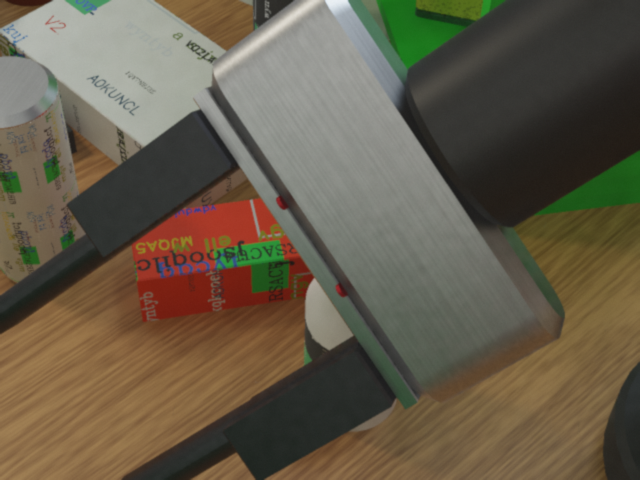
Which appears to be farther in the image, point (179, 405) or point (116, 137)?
point (116, 137)

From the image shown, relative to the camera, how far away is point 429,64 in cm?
33.9

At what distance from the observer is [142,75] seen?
0.720m

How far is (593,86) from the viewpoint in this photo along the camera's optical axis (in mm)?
313

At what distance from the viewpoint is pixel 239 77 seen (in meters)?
0.356

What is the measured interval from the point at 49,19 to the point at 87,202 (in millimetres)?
412

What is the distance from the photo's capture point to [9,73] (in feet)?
1.893

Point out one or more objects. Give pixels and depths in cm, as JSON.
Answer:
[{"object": "can", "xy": [33, 169], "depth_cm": 58.4}]

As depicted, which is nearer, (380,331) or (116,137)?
(380,331)

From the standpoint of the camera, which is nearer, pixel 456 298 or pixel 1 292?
pixel 456 298

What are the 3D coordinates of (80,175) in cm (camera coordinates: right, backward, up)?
(-15.1, -71.6, 4.1)

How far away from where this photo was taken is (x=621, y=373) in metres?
0.629

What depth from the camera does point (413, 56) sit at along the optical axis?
0.782 metres

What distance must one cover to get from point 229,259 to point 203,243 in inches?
0.74

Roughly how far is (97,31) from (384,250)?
44.7 centimetres

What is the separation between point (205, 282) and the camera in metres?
0.627

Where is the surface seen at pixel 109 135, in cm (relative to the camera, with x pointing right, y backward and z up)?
(-13.1, -70.7, 6.5)

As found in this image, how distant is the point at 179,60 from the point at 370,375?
41.2 centimetres
